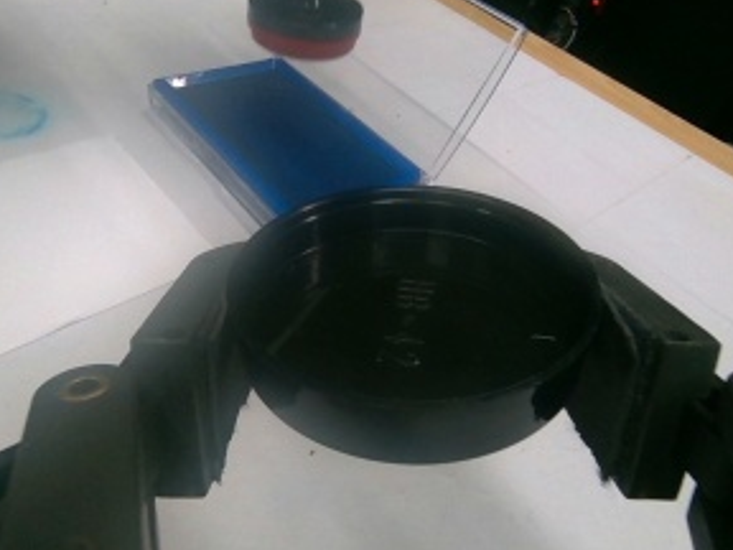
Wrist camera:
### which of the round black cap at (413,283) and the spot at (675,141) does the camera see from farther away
The spot at (675,141).

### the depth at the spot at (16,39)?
Around 32.4 cm.

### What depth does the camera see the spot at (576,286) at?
Around 9.6 cm.

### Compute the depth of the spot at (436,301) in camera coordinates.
Around 11.8 cm.

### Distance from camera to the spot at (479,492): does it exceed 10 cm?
Yes.

